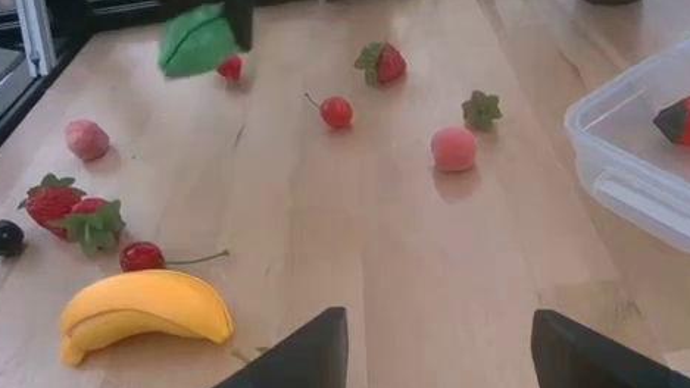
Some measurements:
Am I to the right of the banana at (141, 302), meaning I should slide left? Yes
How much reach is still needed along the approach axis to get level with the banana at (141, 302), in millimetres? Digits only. 125
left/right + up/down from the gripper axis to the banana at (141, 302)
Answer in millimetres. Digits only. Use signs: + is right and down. -144, 52
